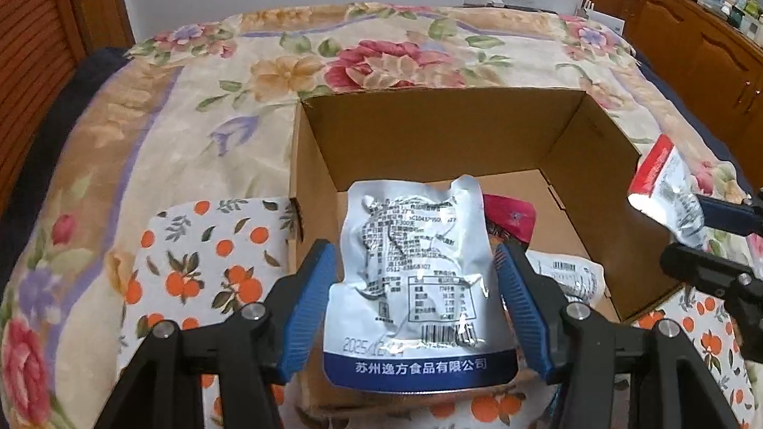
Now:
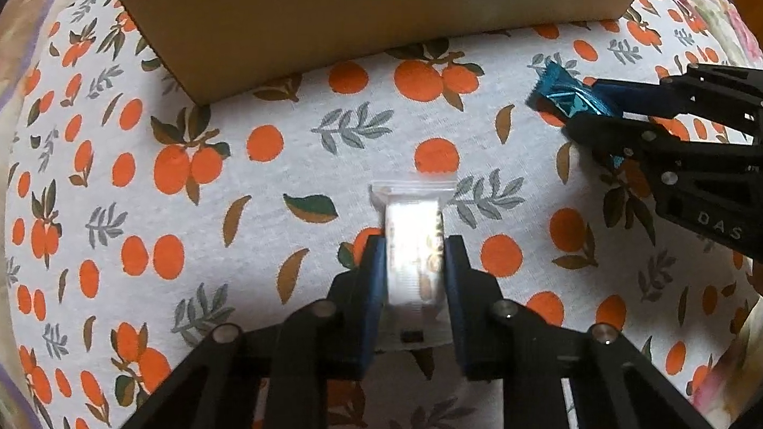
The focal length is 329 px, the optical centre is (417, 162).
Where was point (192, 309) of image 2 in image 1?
out of view
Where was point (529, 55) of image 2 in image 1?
hidden
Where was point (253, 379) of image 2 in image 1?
on the gripper
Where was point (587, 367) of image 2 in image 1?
on the gripper
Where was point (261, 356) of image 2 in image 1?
on the gripper
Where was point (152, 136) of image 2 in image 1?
[300, 421]
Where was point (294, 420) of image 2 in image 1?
on the gripper
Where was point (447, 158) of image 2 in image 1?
out of view
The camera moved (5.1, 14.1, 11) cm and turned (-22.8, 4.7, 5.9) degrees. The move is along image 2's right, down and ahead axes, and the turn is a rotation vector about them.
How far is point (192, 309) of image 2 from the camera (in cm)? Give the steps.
Same point in image 1: out of view, so can't triangulate
Depth by eye ≈ 10.8 cm
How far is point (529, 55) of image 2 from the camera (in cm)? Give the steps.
Same point in image 1: hidden, so can't triangulate
Depth by eye ≈ 18.3 cm
